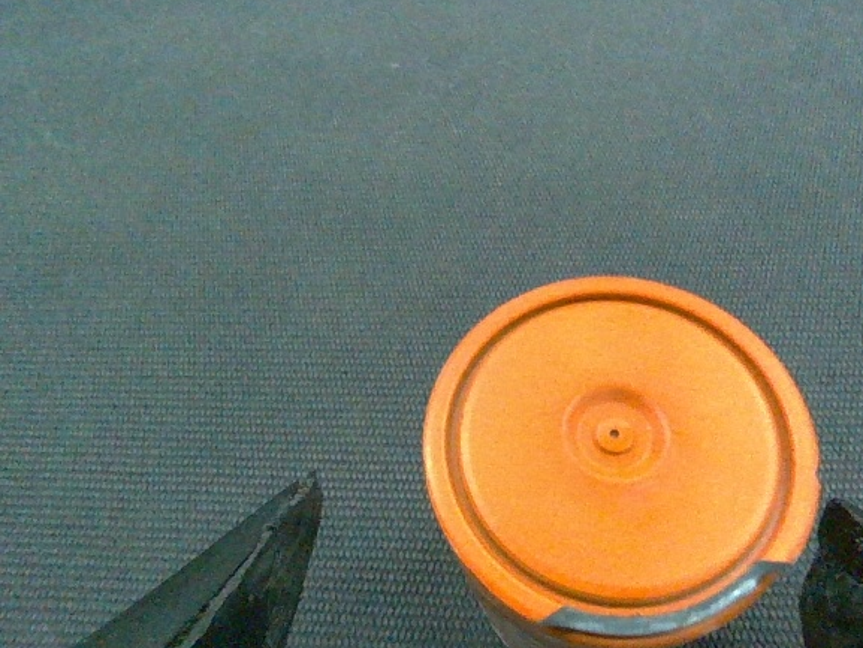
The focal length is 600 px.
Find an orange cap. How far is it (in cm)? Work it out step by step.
Position in the image: (622, 442)
Edge pixels: (425, 454), (815, 440)
Size in pixels = √((815 − 425)² + (454 − 440)²) = 390 px
Actual size ≈ 4.7 cm
Depth = focal length × actual size / size in pixels = 600 × 4.7 / 390 = 7.2 cm
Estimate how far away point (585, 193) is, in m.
0.206
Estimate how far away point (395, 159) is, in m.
0.223
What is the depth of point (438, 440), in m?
0.074
